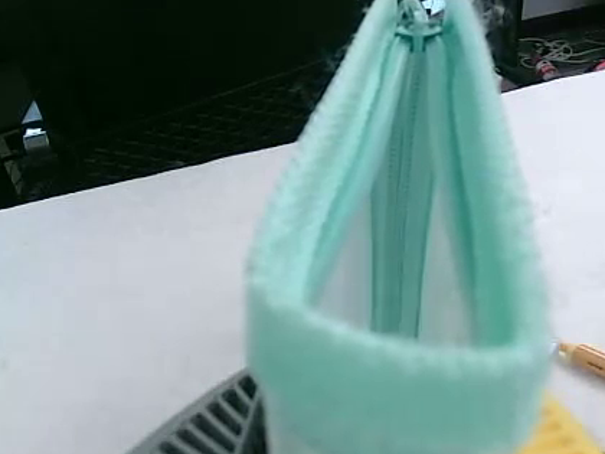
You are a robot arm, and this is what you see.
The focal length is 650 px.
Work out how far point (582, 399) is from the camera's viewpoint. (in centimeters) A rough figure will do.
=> about 30 centimeters
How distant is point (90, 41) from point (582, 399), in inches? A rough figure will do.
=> about 27 inches
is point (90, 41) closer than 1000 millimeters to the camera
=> yep
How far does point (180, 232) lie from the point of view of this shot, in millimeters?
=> about 435 millimeters
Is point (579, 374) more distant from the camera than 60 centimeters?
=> nope
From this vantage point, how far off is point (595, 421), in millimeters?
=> about 294 millimeters
